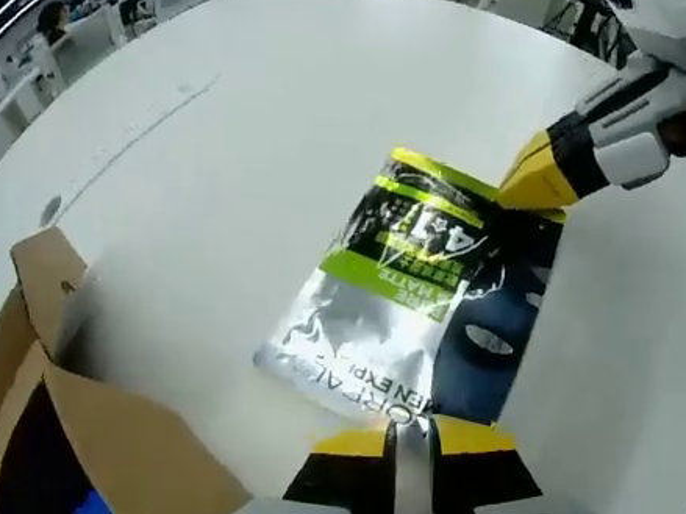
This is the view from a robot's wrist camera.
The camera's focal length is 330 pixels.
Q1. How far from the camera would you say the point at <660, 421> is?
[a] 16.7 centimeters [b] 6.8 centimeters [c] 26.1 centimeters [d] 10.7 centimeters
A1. d

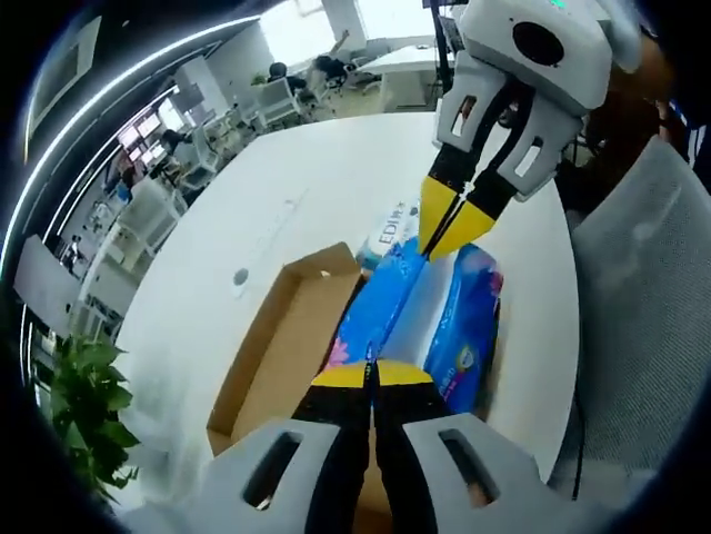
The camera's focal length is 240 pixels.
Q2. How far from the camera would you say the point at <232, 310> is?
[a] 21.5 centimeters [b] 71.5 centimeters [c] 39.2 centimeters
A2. c

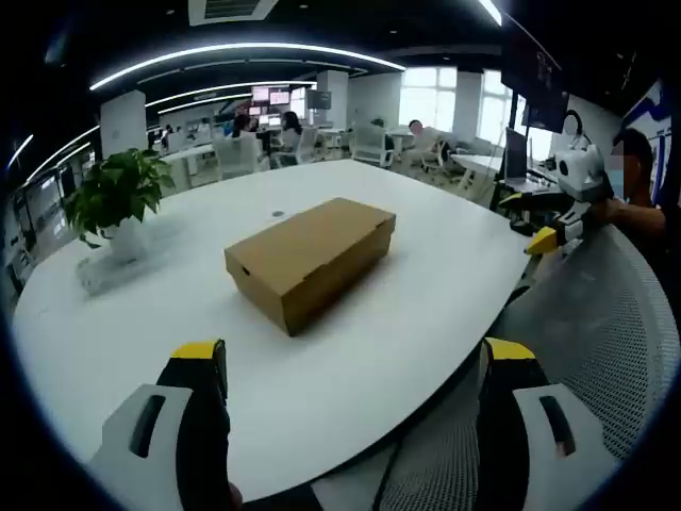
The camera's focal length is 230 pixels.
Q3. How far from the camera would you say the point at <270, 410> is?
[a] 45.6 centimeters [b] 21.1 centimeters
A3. b

